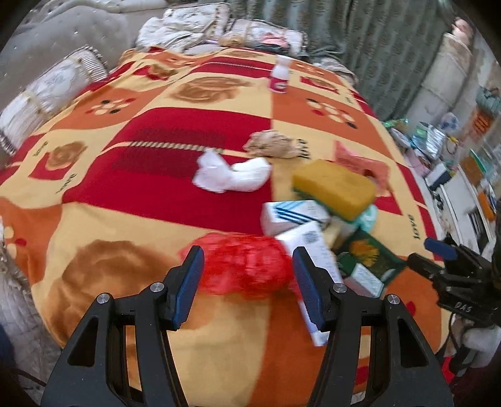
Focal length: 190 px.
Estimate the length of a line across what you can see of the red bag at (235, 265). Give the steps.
Actual size ≈ 5.1 cm
Edges: (233, 292), (239, 233)
Size in the image = sqrt((239 - 233)^2 + (292 - 233)^2) = 59 px
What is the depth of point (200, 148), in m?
0.27
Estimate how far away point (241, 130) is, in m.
0.32
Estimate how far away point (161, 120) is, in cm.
30.4
